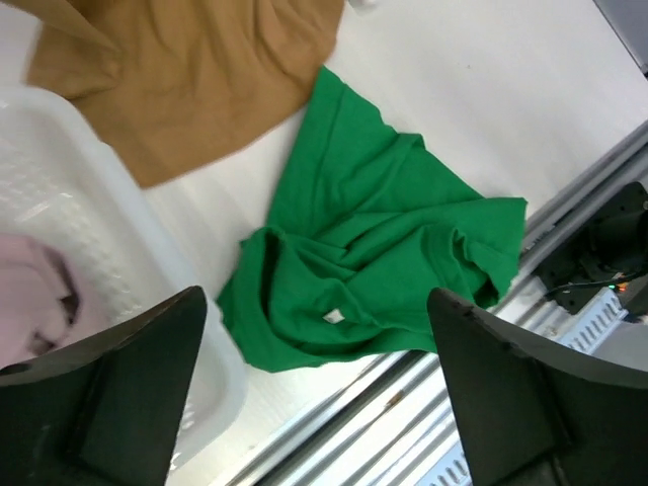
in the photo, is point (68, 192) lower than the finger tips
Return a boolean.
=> false
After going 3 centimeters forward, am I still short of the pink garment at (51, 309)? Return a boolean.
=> true
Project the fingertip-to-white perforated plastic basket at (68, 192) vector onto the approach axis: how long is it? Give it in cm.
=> 17.4 centimeters
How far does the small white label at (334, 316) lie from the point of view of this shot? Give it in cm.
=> 36.5 centimeters
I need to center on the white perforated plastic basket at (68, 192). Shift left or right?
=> left
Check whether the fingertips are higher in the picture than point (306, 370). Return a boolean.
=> true
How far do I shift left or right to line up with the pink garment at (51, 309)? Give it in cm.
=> left 18.4 centimeters
